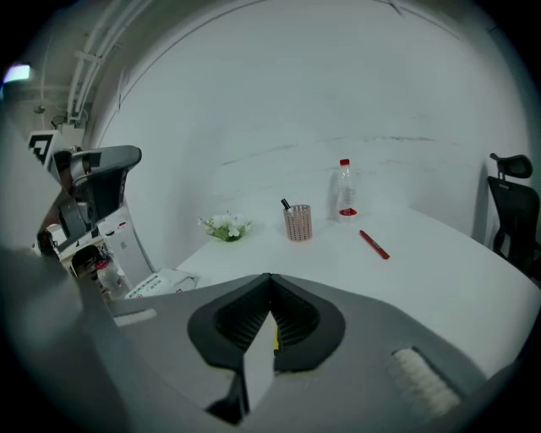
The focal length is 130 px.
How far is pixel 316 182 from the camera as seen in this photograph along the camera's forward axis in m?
0.467

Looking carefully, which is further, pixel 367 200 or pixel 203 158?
pixel 203 158

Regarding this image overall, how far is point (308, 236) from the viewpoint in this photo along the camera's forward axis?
37.8 cm

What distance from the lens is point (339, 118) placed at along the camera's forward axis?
374mm

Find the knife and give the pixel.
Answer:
(275, 338)

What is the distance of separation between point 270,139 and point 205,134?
12.55 inches

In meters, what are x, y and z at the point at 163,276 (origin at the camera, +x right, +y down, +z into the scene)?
(-0.247, 0.142, 0.224)

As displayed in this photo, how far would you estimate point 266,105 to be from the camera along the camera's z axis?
414 mm

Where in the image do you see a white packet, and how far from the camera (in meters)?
[161,283], 0.198 meters

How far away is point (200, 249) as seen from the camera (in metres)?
0.444

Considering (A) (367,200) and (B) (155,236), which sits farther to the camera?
(B) (155,236)

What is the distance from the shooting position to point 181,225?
697 millimetres

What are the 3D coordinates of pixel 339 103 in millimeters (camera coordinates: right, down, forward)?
(254, -414, 353)

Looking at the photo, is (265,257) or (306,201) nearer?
(265,257)

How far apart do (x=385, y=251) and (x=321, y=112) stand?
1.614 ft

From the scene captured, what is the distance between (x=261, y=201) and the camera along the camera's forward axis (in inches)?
21.26

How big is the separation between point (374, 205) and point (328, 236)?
0.264m

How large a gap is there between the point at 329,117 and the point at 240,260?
0.572 meters

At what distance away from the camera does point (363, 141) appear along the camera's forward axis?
377 mm
